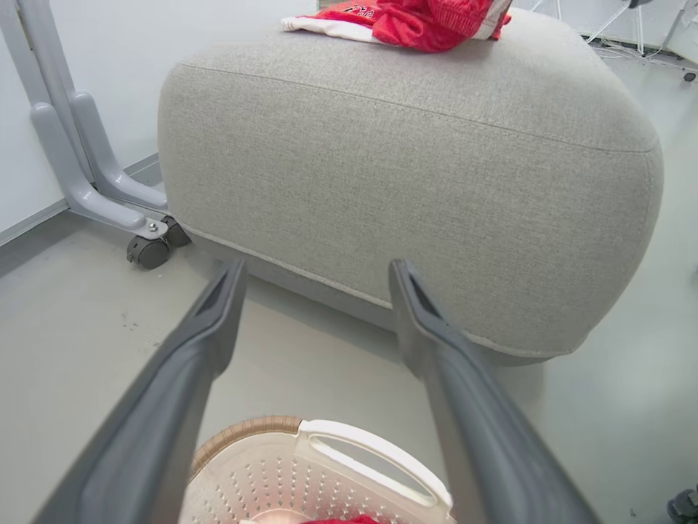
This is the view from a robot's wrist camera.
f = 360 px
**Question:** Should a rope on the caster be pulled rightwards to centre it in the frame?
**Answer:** Yes.

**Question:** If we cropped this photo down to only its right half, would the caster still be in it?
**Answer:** No.

